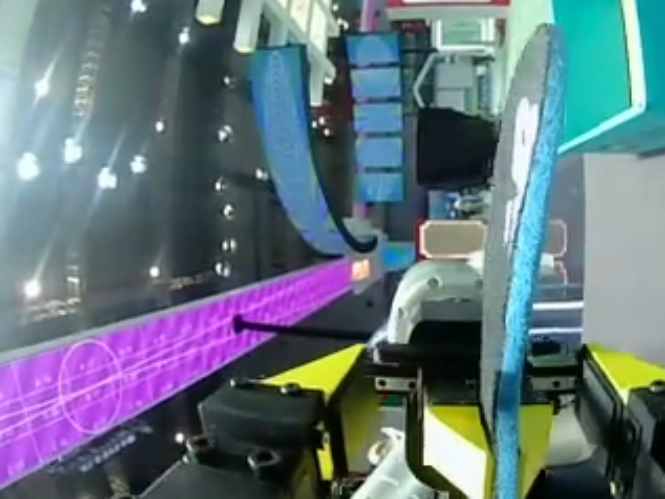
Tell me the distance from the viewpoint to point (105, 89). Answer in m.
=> Depth: 5.33 meters.
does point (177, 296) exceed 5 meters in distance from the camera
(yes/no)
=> Yes.
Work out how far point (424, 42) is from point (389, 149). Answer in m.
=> It comes to 2.04 meters.
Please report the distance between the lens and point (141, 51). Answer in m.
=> Its depth is about 5.68 meters.
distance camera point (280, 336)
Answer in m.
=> I'd estimate 8.59 meters.
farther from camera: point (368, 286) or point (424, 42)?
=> The more distant is point (368, 286).
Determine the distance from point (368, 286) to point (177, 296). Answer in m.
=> My estimate is 3.61 meters.
